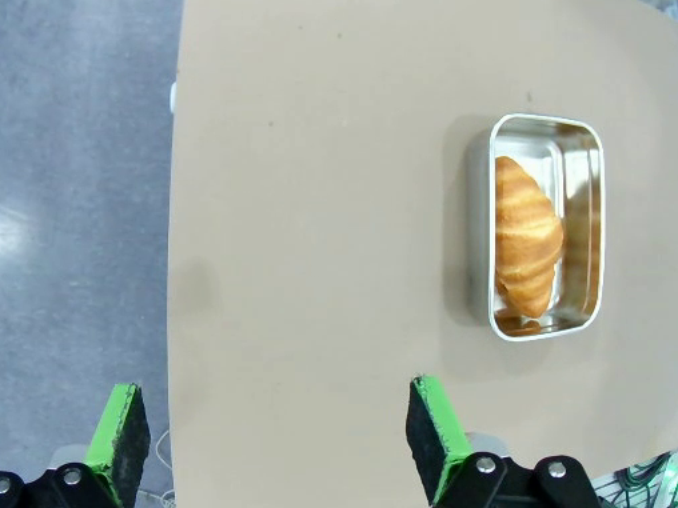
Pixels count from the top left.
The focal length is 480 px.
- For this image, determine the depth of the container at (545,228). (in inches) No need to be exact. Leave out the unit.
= 15
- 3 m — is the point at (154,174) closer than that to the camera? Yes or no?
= Yes.
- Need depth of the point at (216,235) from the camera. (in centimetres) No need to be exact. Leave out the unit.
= 37
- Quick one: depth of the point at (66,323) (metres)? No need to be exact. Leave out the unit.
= 1.18
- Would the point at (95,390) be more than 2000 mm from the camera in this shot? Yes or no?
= No.
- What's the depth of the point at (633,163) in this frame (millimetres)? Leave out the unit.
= 469
